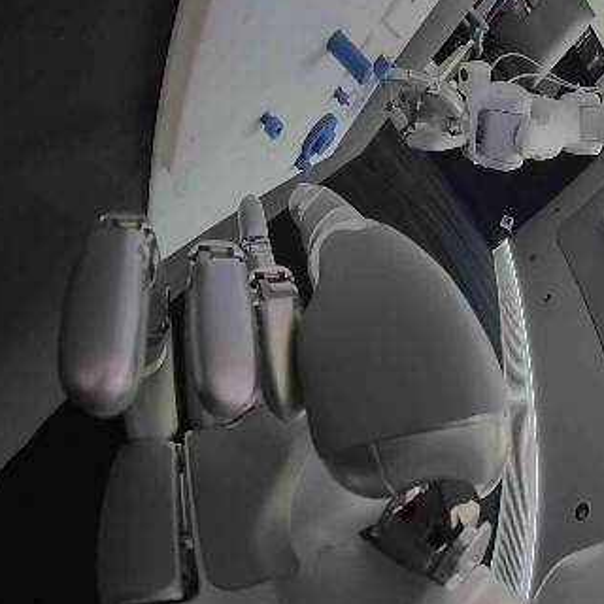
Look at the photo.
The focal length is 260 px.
Prompt: What's the camera depth reading for the surface at 199,108 (centimetres)? Round it. Number only.
Response: 11

Prompt: From the camera, how far is the surface at 119,27 (centimetres)? Round it. Number only.
Response: 6

Prompt: please estimate depth for the surface at 199,100
(Unit: centimetres) Round it. Number only.
Response: 10

Prompt: What is the distance between the camera and the surface at 180,87 (centimetres)? Round it. Number only.
Response: 9

Prompt: I'm checking: the surface at 138,123 further than 20 centimeters from the camera?
Response: No.

Prompt: Farther one, the surface at 251,14 or the surface at 346,16?
Response: surface at 346,16

